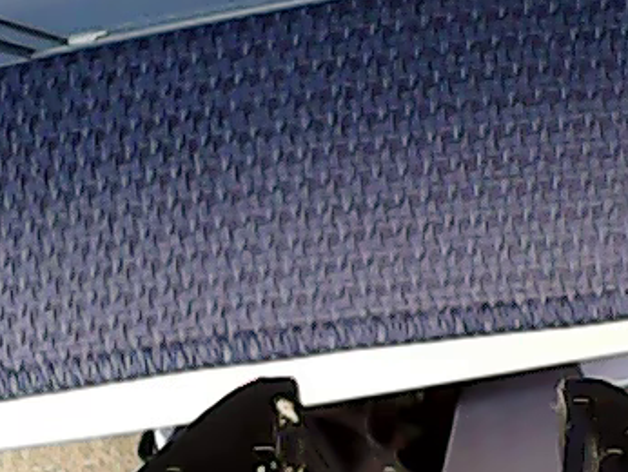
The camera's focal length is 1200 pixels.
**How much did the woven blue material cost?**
Can't tell from the photo

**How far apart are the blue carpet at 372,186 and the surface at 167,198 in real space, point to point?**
4.7 centimetres

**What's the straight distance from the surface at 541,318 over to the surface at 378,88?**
6.4 centimetres

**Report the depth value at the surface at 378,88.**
26.5 centimetres

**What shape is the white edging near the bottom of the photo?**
A long, straight strip

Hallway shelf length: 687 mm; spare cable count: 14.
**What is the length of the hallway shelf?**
687 mm

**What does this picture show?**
A close view of a textured blue-purple woven surface with a white strip along its lower edge and dark gripper parts at the bottom of the frame.

